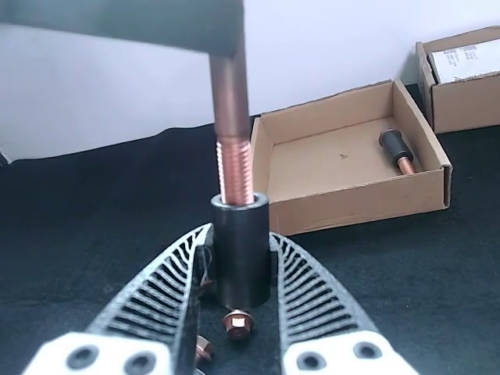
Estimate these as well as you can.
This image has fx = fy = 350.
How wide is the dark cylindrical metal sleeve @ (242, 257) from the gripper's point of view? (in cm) 1.9
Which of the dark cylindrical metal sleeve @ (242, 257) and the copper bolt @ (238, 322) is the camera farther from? copper bolt
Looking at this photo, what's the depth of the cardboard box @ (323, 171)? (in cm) 35.3
